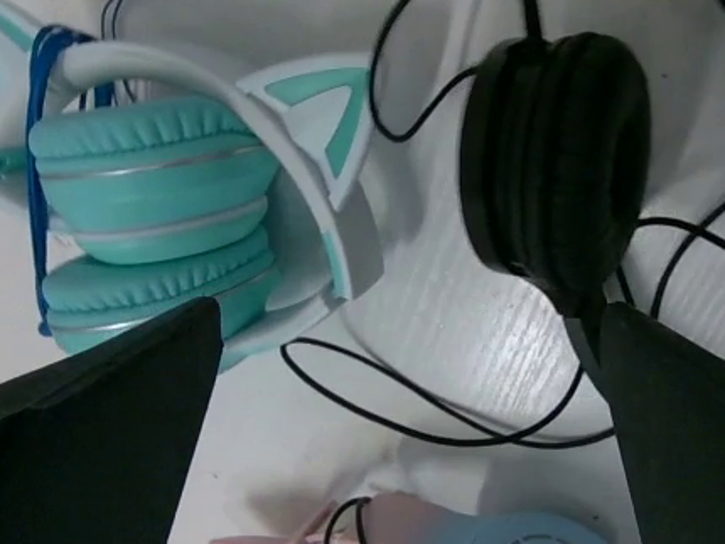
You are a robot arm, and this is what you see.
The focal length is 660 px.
Query: Looking at the picture, are the fingertips to the right or to the left of the ear cup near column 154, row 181?
Result: right
Query: Is the end effector offset to the left relative to the headphones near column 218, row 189? Write 1 for yes and 0 for no.
Result: 0
Query: Would the fingertips stop short of the headphones with the gripper advancing 4 in? Write 1 for yes and 0 for no.
Result: 0
